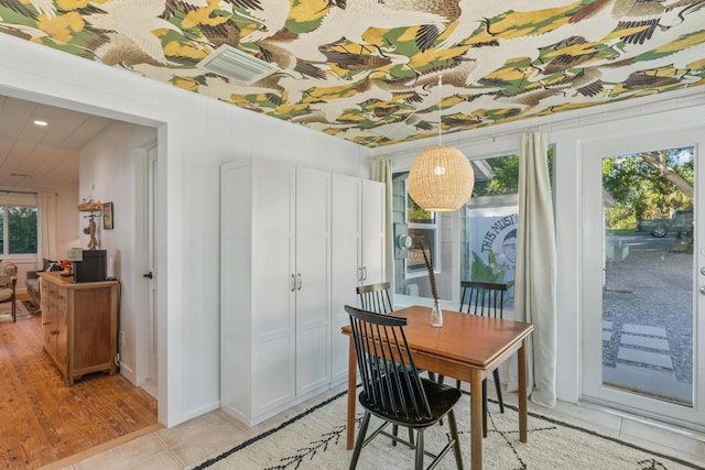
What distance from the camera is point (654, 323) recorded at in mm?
2752

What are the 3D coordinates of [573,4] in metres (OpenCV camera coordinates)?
(0.97, -1.02, 1.55)

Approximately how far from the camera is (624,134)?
2777mm

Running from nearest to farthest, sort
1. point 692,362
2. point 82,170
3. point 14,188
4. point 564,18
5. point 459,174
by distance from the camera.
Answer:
1. point 564,18
2. point 459,174
3. point 692,362
4. point 82,170
5. point 14,188

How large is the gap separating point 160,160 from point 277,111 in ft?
3.40

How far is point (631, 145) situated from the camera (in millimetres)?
2799

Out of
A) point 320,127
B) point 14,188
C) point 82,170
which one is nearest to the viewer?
point 320,127

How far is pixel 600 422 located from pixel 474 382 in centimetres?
166

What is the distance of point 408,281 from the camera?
434cm

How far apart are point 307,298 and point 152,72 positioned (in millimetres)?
1976

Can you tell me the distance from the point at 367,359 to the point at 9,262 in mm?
9135

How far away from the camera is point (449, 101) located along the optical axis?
9.09 ft

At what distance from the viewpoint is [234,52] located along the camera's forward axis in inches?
78.4

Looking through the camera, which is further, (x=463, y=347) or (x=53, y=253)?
(x=53, y=253)

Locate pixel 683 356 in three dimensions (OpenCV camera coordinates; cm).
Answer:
(247, 90, 262)

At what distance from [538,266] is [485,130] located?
140cm

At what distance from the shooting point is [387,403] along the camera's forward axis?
1883 mm

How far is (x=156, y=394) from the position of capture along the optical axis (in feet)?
9.99

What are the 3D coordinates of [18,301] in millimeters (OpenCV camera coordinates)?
(-6871, 1358, 7227)

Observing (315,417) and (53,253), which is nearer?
(315,417)

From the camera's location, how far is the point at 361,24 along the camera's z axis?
172cm

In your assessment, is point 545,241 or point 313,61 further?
point 545,241

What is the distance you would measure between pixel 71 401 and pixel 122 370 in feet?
1.81
